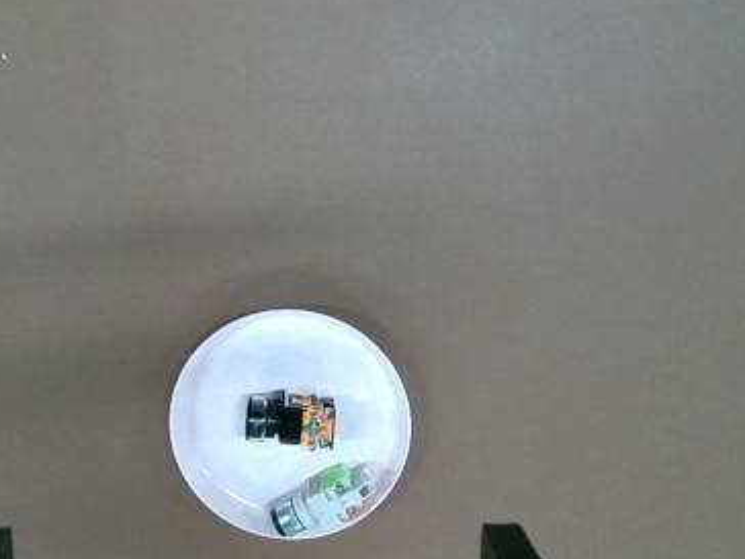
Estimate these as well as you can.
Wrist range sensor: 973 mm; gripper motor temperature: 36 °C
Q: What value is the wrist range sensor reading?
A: The wrist range sensor is reading 973 mm.
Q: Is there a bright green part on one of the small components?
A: Yes, there is
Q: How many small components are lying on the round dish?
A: Two
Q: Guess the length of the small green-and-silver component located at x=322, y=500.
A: About 87 mm
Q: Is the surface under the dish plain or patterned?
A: Plain
